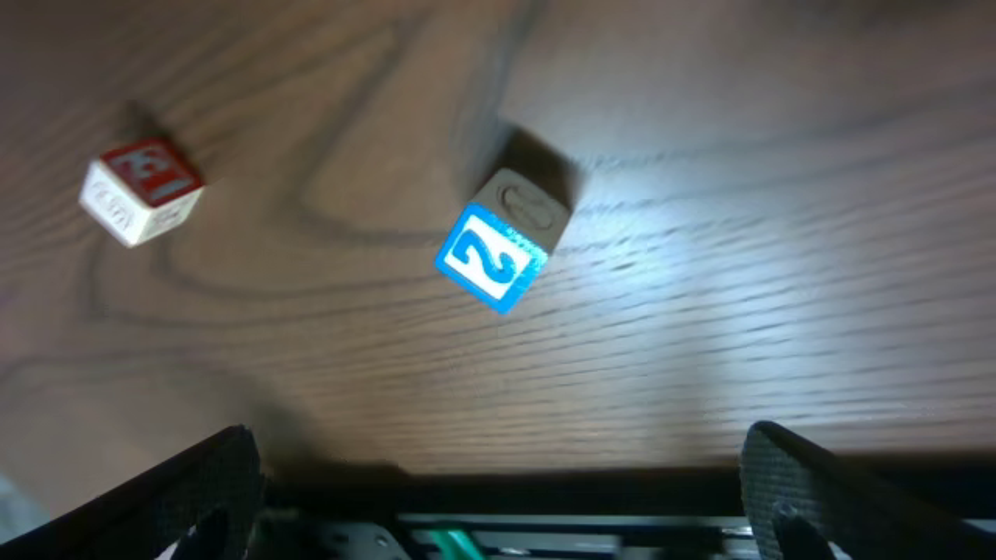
Input: Robot self-check: advance 0.06 meters in gripper direction; still short of the blue block at pixel [492, 262]?
1: Yes
2: No
Output: 1
Input: Would you say the end effector should go up or down, in its camera view, to point directly at the blue block at pixel [492, 262]?
1: up
2: down
Output: 1
